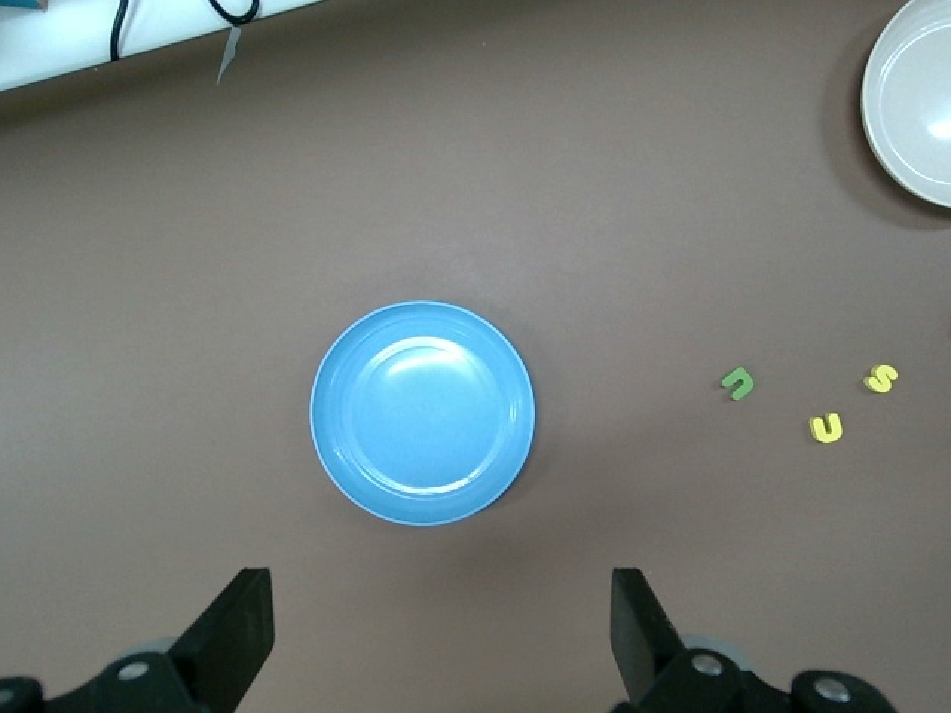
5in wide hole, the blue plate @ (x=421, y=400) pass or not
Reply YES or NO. NO
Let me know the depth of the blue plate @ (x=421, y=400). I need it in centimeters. about 52.1cm
